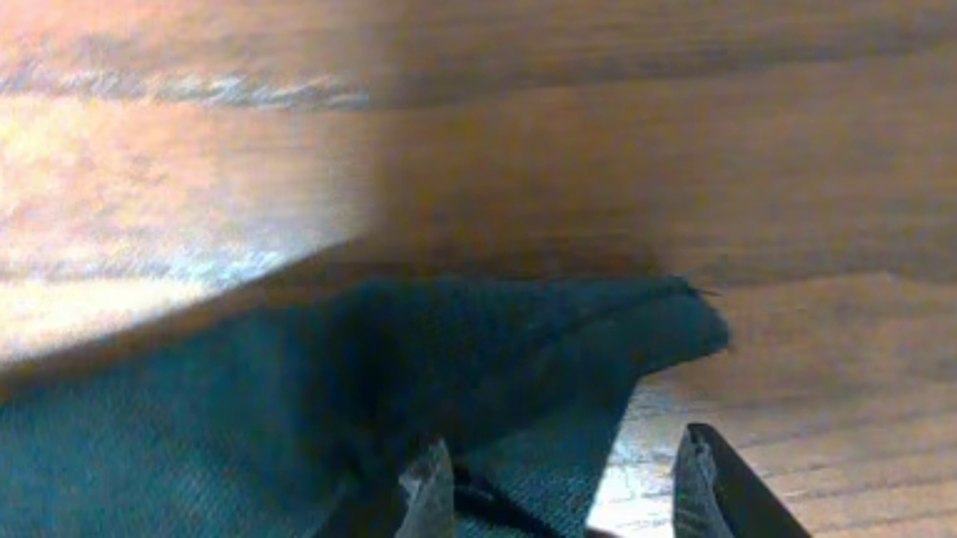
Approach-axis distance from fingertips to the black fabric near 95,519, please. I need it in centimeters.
~1.0 centimeters
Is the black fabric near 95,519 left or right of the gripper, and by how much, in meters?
left by 0.064 meters
